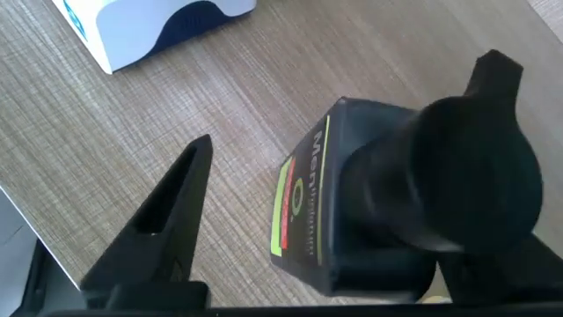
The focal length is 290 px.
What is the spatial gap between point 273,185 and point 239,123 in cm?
4.4

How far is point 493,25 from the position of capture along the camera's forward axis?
0.269 metres

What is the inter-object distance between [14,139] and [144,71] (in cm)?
7.4

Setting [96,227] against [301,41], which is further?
[301,41]

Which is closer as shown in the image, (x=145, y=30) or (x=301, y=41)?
(x=145, y=30)

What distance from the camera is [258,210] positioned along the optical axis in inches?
6.72

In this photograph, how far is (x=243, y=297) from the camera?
15.7cm

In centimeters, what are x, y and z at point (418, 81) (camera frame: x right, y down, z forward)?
(11.1, -5.9, 22.9)

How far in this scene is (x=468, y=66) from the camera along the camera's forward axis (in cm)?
24.9

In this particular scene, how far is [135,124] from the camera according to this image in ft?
0.539

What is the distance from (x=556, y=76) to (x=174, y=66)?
0.347m

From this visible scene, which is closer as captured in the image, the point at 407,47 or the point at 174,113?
the point at 174,113

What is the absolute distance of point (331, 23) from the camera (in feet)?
0.724

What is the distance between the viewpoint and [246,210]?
16.9cm

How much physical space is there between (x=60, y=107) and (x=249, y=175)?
0.110 m

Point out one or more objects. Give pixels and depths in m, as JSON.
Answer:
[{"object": "box", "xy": [180, 25], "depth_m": 0.161}]

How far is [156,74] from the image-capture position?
0.571 feet

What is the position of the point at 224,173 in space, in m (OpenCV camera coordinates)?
(-0.033, 0.011, 0.171)
